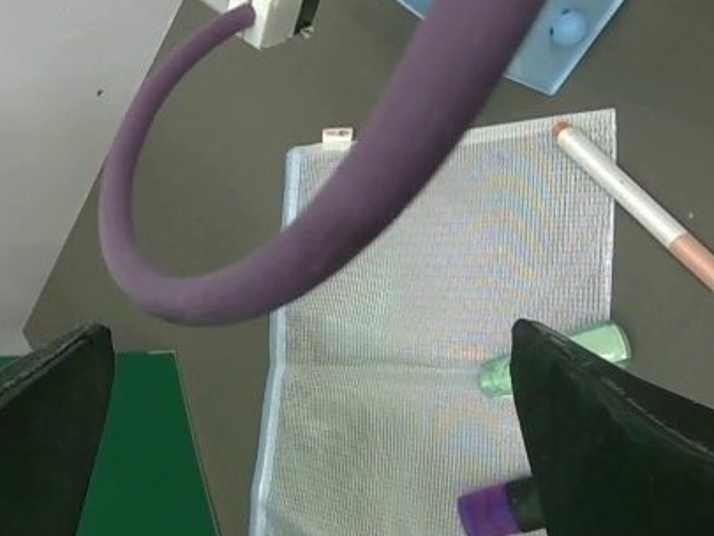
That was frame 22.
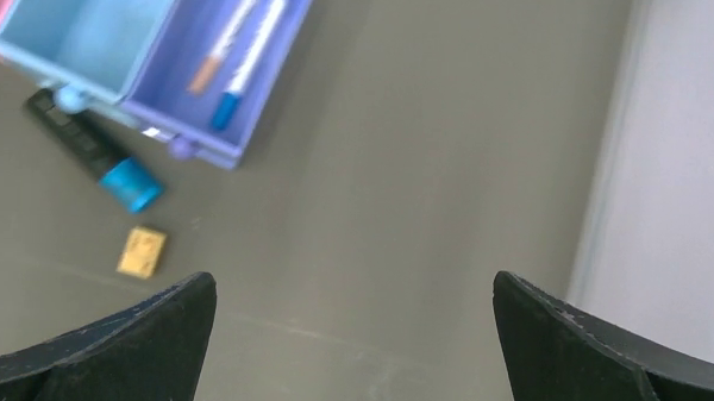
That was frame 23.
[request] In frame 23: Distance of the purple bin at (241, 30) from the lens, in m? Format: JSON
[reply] {"answer_m": 0.364}
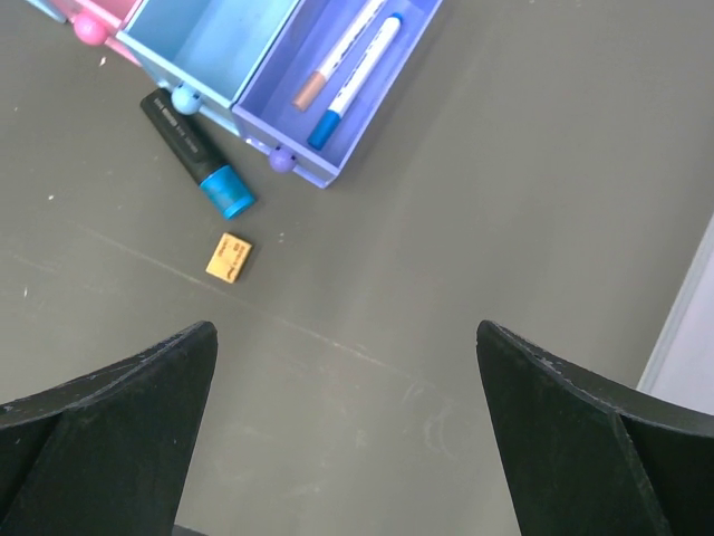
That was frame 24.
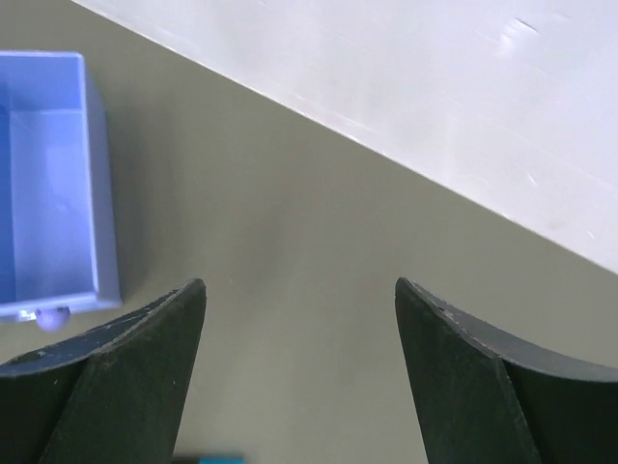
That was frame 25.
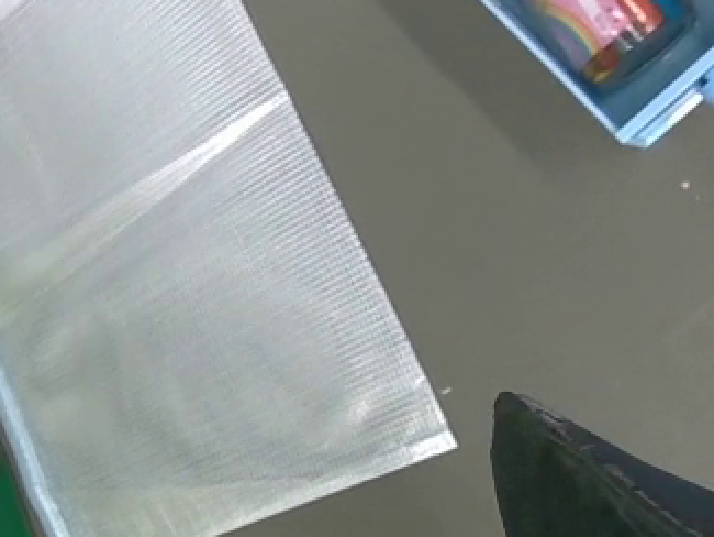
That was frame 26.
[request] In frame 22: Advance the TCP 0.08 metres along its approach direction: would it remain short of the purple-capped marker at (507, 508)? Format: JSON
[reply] {"answer": false}
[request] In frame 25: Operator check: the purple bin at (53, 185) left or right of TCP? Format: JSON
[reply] {"answer": "left"}
